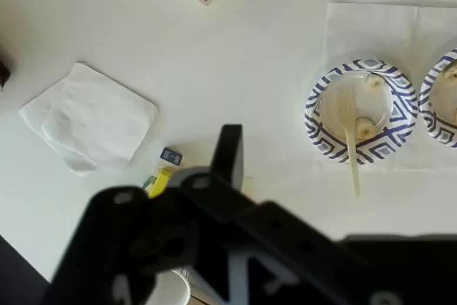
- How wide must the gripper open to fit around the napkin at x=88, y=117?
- Close to 14.5 cm.
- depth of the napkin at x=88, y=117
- About 59.0 cm.
